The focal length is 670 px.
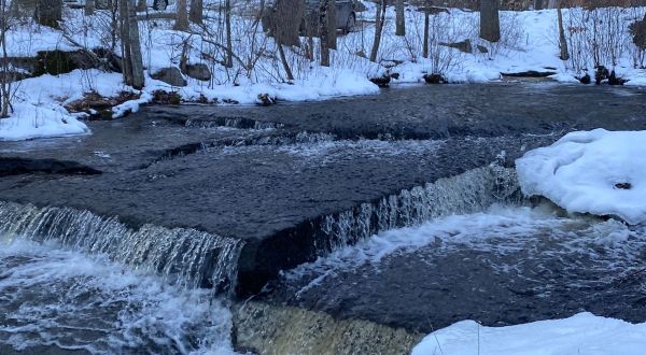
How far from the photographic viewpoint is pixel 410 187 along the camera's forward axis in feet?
22.5

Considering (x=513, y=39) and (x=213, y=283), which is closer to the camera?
(x=213, y=283)

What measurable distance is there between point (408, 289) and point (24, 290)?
299cm

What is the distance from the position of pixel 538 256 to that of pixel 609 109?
21.6ft

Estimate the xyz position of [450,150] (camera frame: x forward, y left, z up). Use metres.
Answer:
(8.77, -1.67, 0.36)

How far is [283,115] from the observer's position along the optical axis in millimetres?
11203

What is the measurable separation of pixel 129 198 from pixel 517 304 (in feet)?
12.7

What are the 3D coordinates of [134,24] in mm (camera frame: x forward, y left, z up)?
(12867, 3637, 2953)

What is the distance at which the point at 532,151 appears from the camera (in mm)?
8234

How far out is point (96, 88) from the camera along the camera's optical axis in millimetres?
12859

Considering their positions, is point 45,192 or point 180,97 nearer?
point 45,192

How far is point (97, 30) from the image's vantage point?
47.2ft

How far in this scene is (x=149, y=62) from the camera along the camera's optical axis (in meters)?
14.0

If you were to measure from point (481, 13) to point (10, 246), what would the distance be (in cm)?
1750

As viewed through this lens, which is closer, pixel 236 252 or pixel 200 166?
pixel 236 252

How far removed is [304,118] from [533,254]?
5687 mm

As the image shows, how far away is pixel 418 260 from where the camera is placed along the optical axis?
561 cm

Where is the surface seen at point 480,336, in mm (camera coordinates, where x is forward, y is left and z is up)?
(3959, -934, -941)

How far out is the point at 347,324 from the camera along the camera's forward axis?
453 cm

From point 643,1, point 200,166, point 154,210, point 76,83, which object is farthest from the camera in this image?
point 643,1

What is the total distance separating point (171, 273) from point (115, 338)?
3.11ft

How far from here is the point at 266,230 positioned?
17.8 ft

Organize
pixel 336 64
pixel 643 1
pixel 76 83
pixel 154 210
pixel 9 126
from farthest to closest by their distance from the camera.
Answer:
pixel 643 1, pixel 336 64, pixel 76 83, pixel 9 126, pixel 154 210
